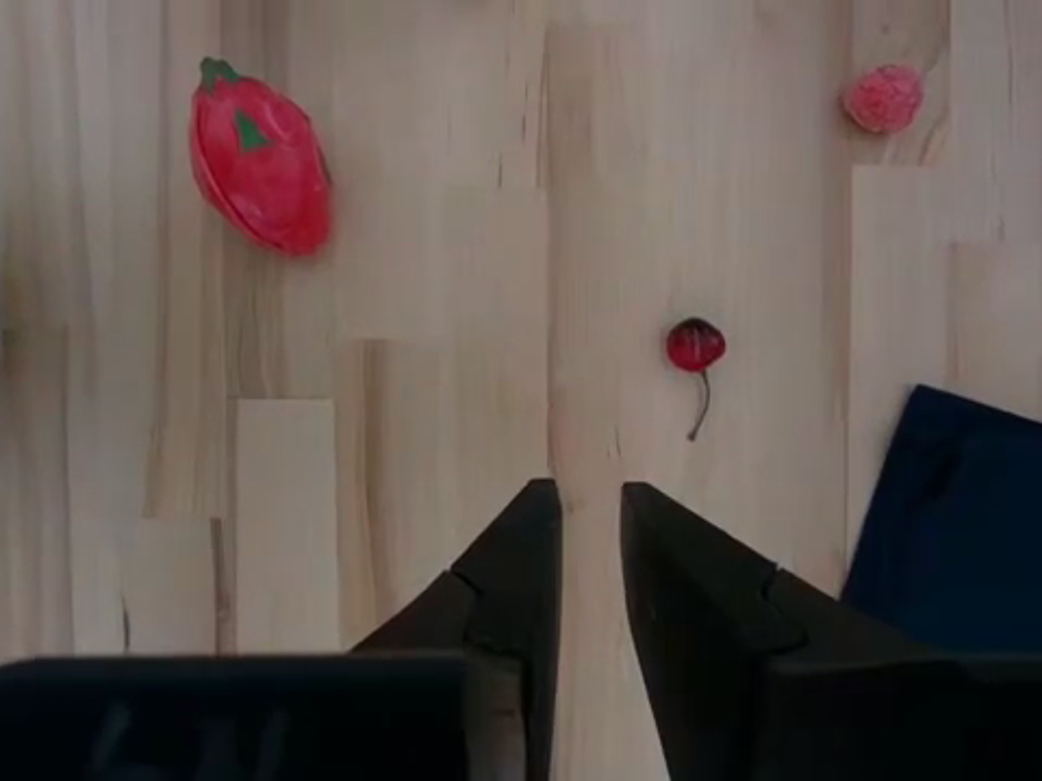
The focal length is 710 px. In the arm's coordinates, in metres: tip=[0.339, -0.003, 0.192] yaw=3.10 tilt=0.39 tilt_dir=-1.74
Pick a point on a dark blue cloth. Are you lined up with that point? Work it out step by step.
Dark blue cloth: pixel (995, 523)
Where the gripper would land: (527, 460)
Gap right in the image ≈ 0.210 m
Gap up in the image ≈ -0.029 m
Image right, in the arm's axes = (cos(yaw), sin(yaw)) = (cos(3.10), sin(3.10)) = (-0.999, 0.042)
Image up, in the arm's axes = (-sin(yaw), cos(yaw)) = (-0.042, -0.999)
Move = gap right × image right + gap up × image up = 0.210 × (-0.999, 0.042) + (-0.029) × (-0.042, -0.999) = (-0.209, 0.038) m
New position = tip + move = (0.339, -0.003) + (-0.209, 0.038) = (0.130, 0.035) m
Length of the move = √((-0.209)² + 0.038²) = 0.212 m
Lined up (within 0.02 m)? 0.212 ≥ 0.02, so no
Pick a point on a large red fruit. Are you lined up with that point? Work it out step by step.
Large red fruit: pixel (257, 159)
Where the gripper would land: (527, 460)
Gap right in the image ≈ -0.102 m
Gap up in the image ≈ 0.112 m
Image right, in the arm's axes = (cos(yaw), sin(yaw)) = (cos(3.10), sin(3.10)) = (-0.999, 0.042)
Image up, in the arm's axes = (-sin(yaw), cos(yaw)) = (-0.042, -0.999)
Move = gap right × image right + gap up × image up = -0.102 × (-0.999, 0.042) + 0.112 × (-0.042, -0.999) = (0.097, -0.116) m
New position = tip + move = (0.339, -0.003) + (0.097, -0.116) = (0.436, -0.119) m
Length of the move = √(0.097² + (-0.116)²) = 0.151 m
Lined up (within 0.02 m)? 0.151 ≥ 0.02, so no
